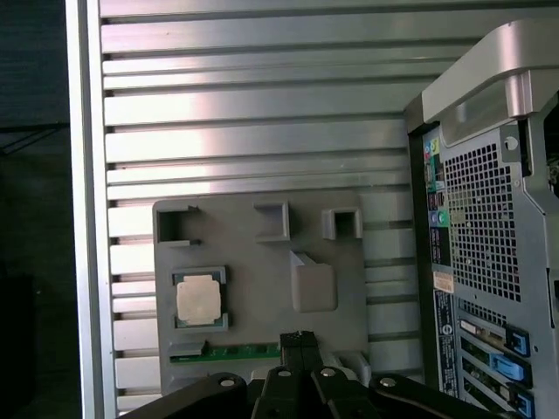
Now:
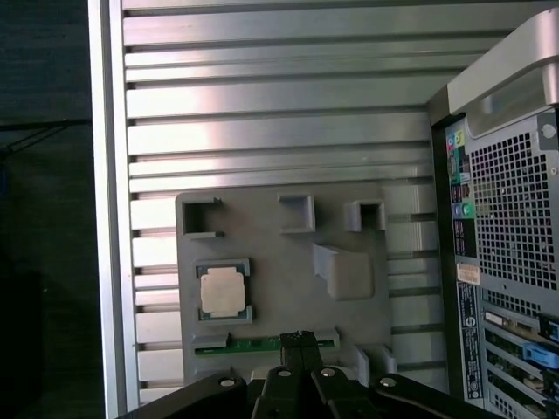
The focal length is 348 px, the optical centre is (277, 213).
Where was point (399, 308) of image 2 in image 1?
[377, 316]
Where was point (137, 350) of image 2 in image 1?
[115, 357]
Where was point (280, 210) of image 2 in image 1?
[257, 218]
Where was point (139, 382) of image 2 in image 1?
[116, 390]
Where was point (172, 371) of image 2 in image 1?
[149, 378]
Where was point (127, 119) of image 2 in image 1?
[106, 126]
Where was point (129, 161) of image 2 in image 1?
[107, 169]
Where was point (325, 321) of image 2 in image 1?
[302, 329]
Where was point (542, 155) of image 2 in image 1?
[507, 167]
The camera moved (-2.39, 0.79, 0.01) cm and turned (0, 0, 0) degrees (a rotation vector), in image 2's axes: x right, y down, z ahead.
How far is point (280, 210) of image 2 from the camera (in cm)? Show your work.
Same point in image 1: (257, 218)
Lens distortion: small
Corrected for the turn = (257, 218) rotated by (0, 0, 0) degrees = (257, 218)
Disparity in x = 257 - 280 = -23 px
Pixels from centre = 257 - 277 = -20 px
Depth = (focal length × move right - pixels from centre × move ahead) / disparity = (348 × (-2.39) - (-20) × 0.01) / (-23) = (-831.72 - (-0.2)) / (-23) = -831.52 / (-23) = 36.2 cm
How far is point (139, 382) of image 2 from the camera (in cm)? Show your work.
Same point in image 1: (116, 390)
Lens distortion: small
Corrected for the turn = (116, 390) rotated by (0, 0, 0) degrees = (116, 390)
Disparity in x = 116 - 139 = -23 px
Pixels from centre = 116 - 277 = -161 px
Depth = (focal length × move right - pixels from centre × move ahead) / disparity = (348 × (-2.39) - (-161) × 0.01) / (-23) = (-831.72 - (-1.61)) / (-23) = -830.11 / (-23) = 36.1 cm
